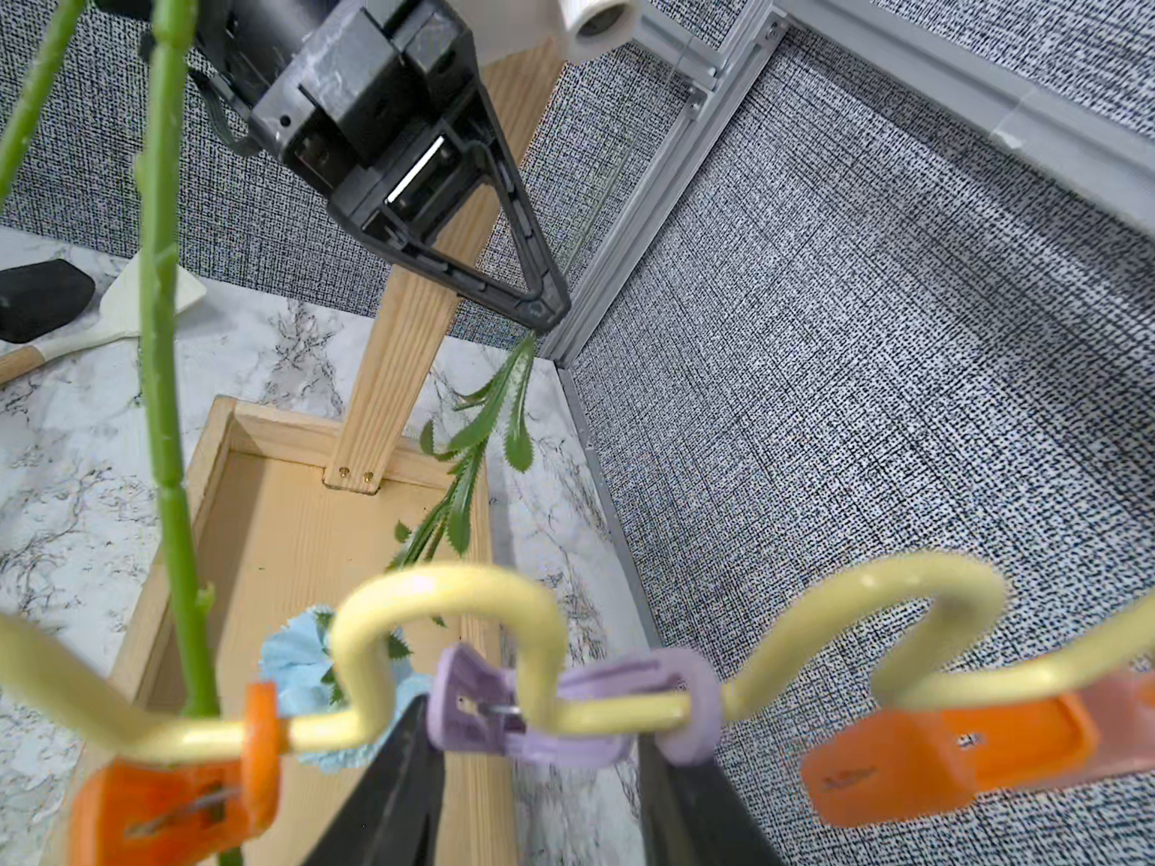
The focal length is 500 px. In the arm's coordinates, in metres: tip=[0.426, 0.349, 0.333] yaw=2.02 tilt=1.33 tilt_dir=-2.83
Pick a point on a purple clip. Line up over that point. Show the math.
Purple clip: at (600, 750)
Going straight down, the gripper lands at: (542, 724)
Error right in the picture: about 0.007 m
Error up in the picture: about -0.006 m
Picture right, in the arm's axes = (cos(yaw), sin(yaw)) = (cos(2.02), sin(2.02)) = (-0.434, 0.901)
Picture up, in the arm's axes = (-sin(yaw), cos(yaw)) = (-0.901, -0.434)
Move = error right * picture right + error up * picture up = 0.007 * (-0.434, 0.901) + (-0.006) * (-0.901, -0.434) = (0.002, 0.009) m
Goal = tip + move = (0.426, 0.349) + (0.002, 0.009) = (0.428, 0.358) m
Length of the move = sqrt(0.002^2 + 0.009^2) = 0.009 m
Lined up already (within 0.02 m)? 0.009 < 0.02, so yes
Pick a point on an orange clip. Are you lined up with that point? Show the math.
Orange clip: at (172, 812)
Going straight down, the gripper lands at: (542, 724)
Error right in the picture: about -0.054 m
Error up in the picture: about -0.016 m
Picture right, in the arm's axes = (cos(yaw), sin(yaw)) = (cos(2.02), sin(2.02)) = (-0.434, 0.901)
Picture up, in the arm's axes = (-sin(yaw), cos(yaw)) = (-0.901, -0.434)
Move = error right * picture right + error up * picture up = -0.054 * (-0.434, 0.901) + (-0.016) * (-0.901, -0.434) = (0.038, -0.042) m
Goal = tip + move = (0.426, 0.349) + (0.038, -0.042) = (0.464, 0.307) m
Length of the move = sqrt(0.038^2 + (-0.042)^2) = 0.057 m
Lined up (within 0.02 m)? 0.057 >= 0.02, so no
